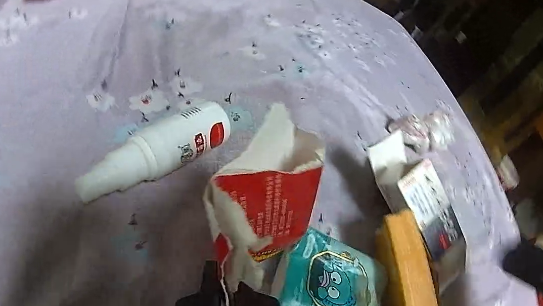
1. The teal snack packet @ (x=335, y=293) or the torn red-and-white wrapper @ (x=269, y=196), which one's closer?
The torn red-and-white wrapper.
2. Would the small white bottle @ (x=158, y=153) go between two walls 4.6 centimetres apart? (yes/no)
Yes.
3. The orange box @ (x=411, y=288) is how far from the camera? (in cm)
~15.4 centimetres.
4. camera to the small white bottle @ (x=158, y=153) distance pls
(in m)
~0.168 metres.
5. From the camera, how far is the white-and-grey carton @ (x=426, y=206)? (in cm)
~18.4 centimetres.
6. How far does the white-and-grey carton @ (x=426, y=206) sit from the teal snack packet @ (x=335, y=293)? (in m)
~0.094 metres.
